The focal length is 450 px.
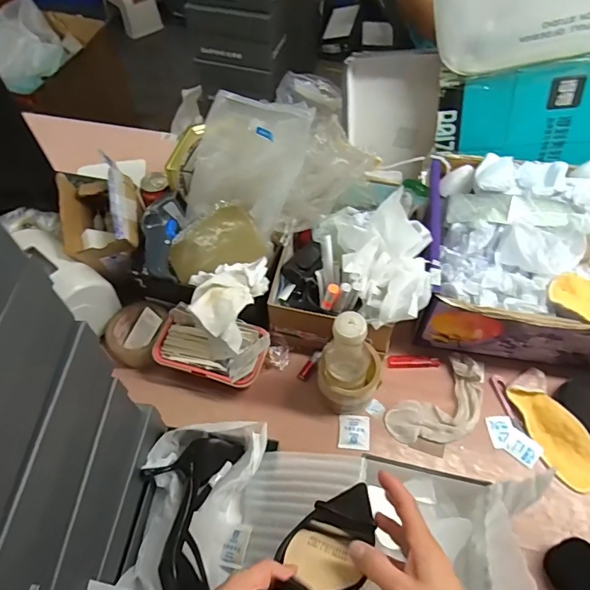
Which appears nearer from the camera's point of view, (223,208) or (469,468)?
(469,468)

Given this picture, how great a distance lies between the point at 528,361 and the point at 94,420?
0.625 metres

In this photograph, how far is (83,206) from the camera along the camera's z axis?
76.4 centimetres

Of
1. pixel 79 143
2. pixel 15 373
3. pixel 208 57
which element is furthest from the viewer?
pixel 79 143

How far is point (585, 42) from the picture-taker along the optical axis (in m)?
0.621

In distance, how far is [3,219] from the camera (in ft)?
2.551

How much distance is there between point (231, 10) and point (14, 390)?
0.744 metres

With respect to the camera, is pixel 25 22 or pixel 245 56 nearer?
pixel 245 56

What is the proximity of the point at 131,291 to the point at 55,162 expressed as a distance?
47.3 centimetres

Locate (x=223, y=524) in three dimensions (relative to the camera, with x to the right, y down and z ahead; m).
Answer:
(-0.093, 0.297, 0.581)

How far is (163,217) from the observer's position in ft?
2.288

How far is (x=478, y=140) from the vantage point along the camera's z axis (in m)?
0.748

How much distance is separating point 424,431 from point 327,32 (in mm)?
2481

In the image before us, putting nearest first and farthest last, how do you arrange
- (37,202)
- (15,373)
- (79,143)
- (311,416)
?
(15,373) → (311,416) → (37,202) → (79,143)

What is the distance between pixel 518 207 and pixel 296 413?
46.5 centimetres

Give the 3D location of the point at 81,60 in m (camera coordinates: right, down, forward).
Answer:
(-0.877, -0.961, 1.839)

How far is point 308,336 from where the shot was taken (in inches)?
27.63

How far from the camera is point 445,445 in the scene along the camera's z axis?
652 mm

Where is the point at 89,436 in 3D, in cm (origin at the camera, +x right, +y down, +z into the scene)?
(-20.7, 14.3, 45.2)

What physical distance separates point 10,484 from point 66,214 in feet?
1.566

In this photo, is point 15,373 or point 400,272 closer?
point 15,373

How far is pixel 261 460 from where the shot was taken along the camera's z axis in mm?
598

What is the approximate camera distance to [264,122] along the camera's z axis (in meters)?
0.638
